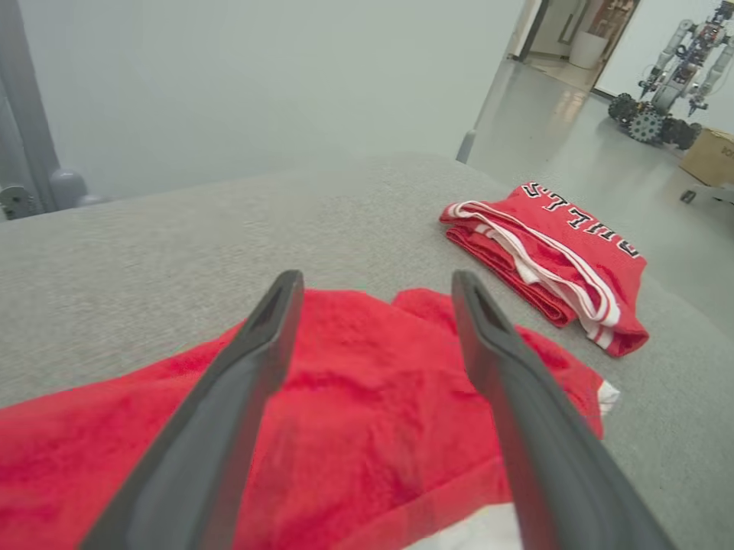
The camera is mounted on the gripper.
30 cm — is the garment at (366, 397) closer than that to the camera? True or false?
True
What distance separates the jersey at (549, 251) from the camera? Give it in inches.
About 13.3 in
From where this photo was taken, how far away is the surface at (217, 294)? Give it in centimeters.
About 23.9 cm
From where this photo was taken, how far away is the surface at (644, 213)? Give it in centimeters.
About 177.8 cm
